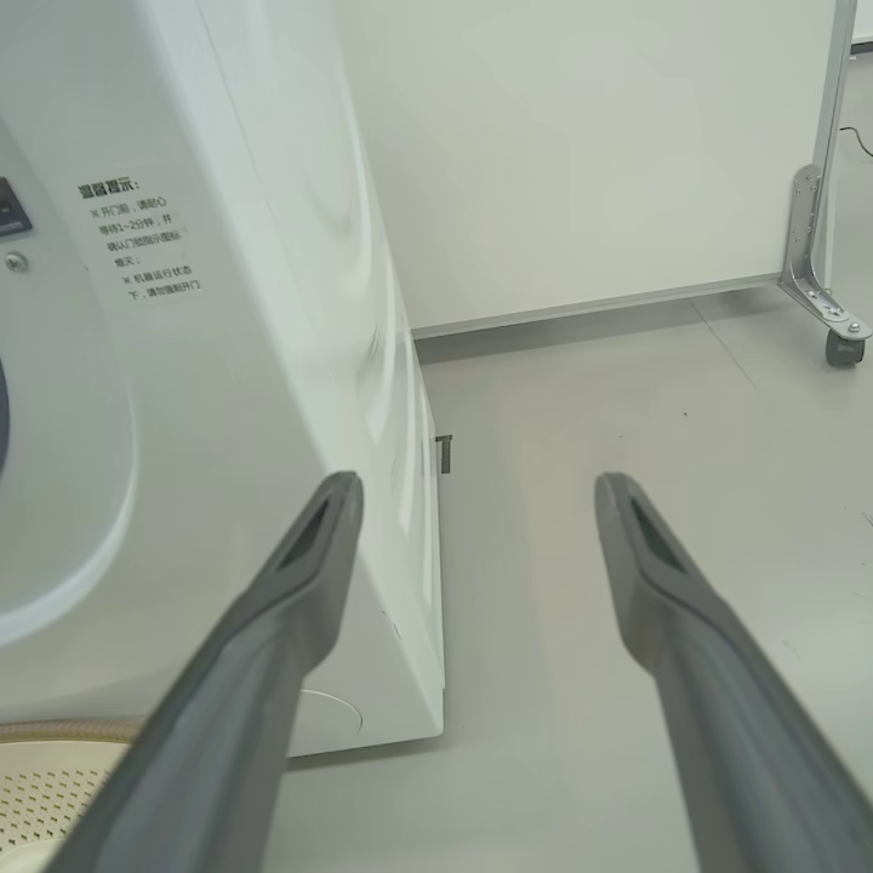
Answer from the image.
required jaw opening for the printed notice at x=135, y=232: 37 millimetres
